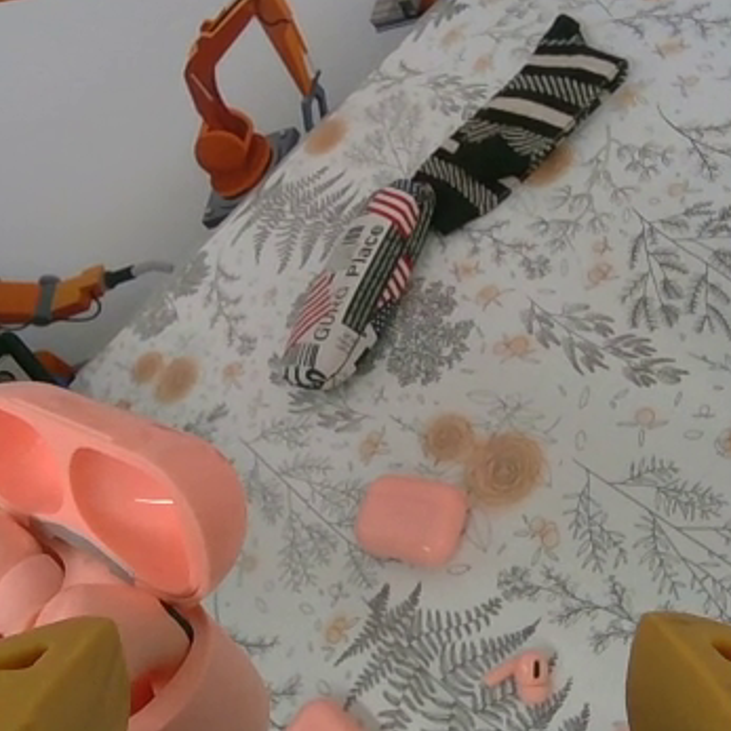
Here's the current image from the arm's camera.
Q: To grab the salmon-pink charging case seen at column 129, row 487, do I steer left or right?
A: Left.
Q: How far across, left or right, is the pink case seen at column 409, row 519 from the jaws, in m? Roughly is fine.
A: 0.02 metres to the right.
Q: tcp to the salmon-pink charging case seen at column 129, row 487 along the approach axis, how far
Answer in m. Roughly is fine.
A: 0.02 metres.
Q: Is the gripper going to be short of the pink case seen at column 409, row 519 even after moving 0.6 metres in the direction it points? True or false?
A: False.
